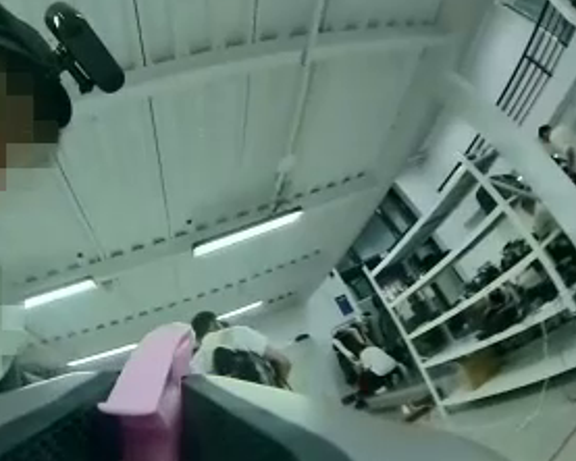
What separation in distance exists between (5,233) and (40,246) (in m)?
0.357

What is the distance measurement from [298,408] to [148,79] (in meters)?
1.752

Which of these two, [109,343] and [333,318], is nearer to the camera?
[109,343]

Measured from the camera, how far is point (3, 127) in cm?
20.6

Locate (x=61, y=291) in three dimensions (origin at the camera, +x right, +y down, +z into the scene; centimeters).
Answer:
(-207.0, 62.1, 241.1)

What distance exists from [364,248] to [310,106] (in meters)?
3.204

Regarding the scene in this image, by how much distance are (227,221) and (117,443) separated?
3.214 meters

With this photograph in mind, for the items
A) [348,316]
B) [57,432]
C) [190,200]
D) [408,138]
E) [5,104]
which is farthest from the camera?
[348,316]

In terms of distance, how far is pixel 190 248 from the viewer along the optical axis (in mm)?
3010

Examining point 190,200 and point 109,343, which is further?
point 109,343

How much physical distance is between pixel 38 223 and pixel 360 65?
109.87 inches

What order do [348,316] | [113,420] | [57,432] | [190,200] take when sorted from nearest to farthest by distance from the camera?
[57,432] < [113,420] < [190,200] < [348,316]

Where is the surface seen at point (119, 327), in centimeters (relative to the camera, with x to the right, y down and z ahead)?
(-229.6, 144.1, 395.9)

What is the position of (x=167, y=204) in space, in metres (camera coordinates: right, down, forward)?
(-0.995, -0.224, 2.538)

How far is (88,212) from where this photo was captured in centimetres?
208.8

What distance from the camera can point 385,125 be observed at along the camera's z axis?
324.8 cm

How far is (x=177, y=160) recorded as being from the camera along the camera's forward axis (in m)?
2.197

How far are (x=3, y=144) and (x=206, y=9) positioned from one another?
1632mm

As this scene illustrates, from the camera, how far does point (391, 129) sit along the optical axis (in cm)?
339.4

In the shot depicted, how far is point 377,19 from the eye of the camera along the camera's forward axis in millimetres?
2155

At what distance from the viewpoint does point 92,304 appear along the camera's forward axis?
3222 millimetres

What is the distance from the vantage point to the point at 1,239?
1766 millimetres

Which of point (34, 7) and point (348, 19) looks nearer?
point (34, 7)
